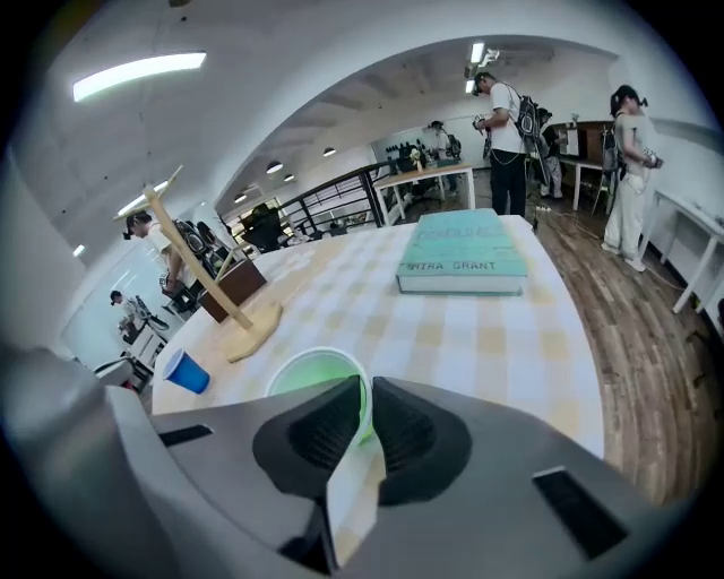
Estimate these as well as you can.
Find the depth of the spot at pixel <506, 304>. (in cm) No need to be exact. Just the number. 18
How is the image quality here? It's brightly lit but a little soft, with strong fisheye distortion and dark corners.
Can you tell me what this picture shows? A gripper holds a light green cup over a table with a checked cloth, a book, a wooden stand and another cup, while several people wearing backpacks stand around the room behind.
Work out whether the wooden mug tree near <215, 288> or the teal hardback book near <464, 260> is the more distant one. wooden mug tree
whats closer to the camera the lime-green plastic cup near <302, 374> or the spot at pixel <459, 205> lime-green plastic cup near <302, 374>
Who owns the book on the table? The photo can't tell me that.
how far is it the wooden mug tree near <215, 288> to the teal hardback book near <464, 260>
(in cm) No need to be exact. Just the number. 42
